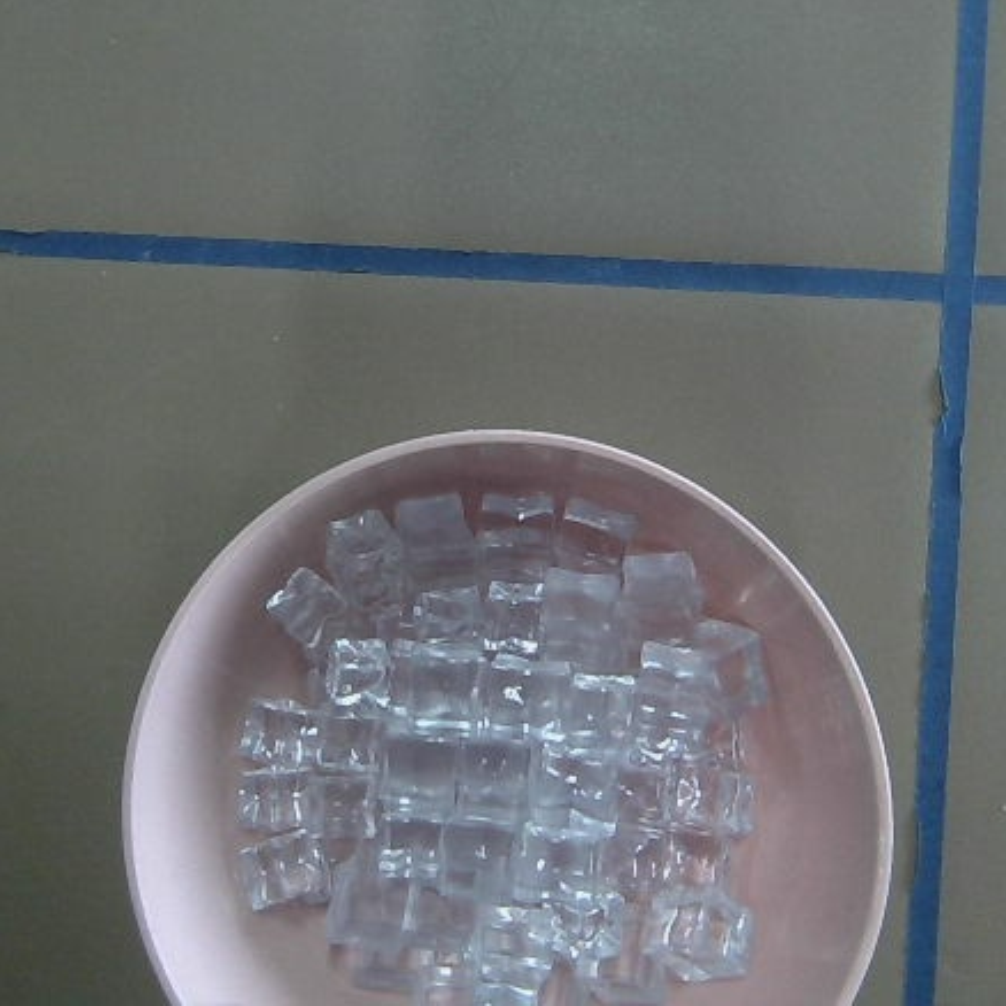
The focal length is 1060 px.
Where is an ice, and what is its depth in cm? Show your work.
Position in the image: (281, 869)
Edges: (239, 876), (325, 864)
Size in the image = √((325 - 239)² + (876 - 864)²) = 87 px
Physical size ≈ 2.7 cm
Distance from the camera = focal length · physical size / size in the image = 1060 · 2.7 / 87 = 32.9 cm
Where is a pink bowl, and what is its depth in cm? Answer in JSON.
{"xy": [811, 869], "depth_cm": 30.6}
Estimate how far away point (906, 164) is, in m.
0.373
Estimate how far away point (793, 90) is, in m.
0.377
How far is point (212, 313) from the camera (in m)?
0.391
